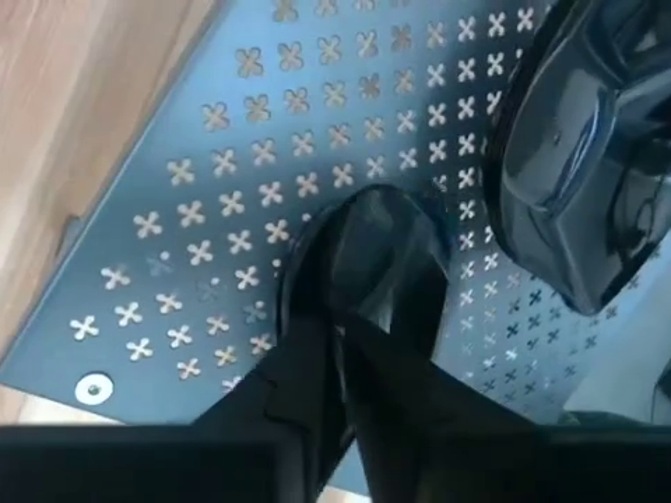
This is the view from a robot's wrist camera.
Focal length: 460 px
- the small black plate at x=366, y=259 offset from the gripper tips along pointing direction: 1.5 centimeters
